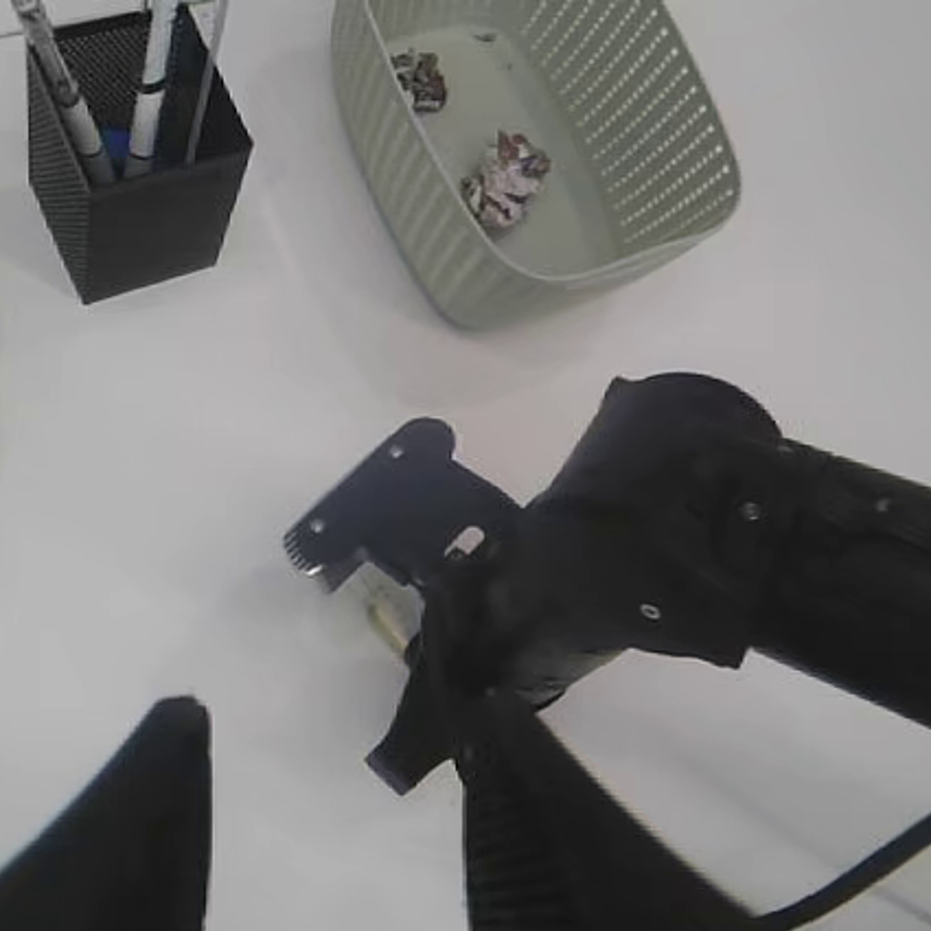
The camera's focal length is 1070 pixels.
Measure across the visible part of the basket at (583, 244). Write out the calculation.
Physical size ≈ 17.6 cm
Edges: (366, 181), (695, 67)
Size in pixels = √((695 − 366)² + (181 − 67)²) = 348 px
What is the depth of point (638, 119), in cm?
58.6
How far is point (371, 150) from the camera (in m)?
0.555
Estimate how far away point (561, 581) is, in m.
0.309
